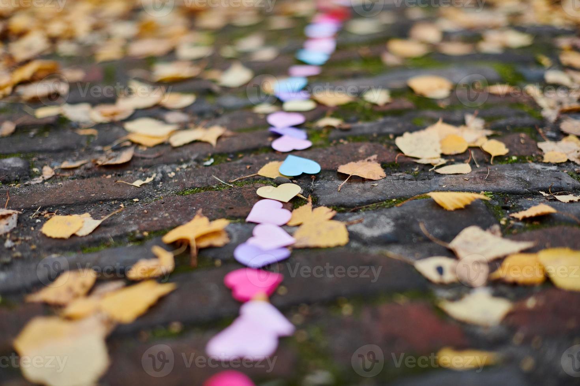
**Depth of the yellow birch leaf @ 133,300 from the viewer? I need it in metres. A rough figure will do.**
0.35m.

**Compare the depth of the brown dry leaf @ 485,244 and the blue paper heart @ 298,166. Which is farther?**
The blue paper heart.

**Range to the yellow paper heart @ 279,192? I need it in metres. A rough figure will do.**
0.45m.

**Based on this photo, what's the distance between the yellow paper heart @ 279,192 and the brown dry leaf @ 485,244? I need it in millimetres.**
156mm.

